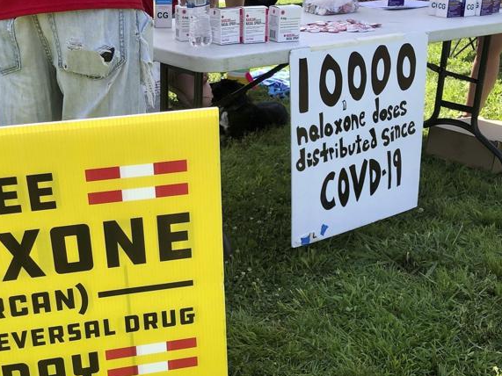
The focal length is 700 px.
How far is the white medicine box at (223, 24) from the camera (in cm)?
278.9
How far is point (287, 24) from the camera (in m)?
2.861
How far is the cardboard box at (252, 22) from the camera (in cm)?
282.8
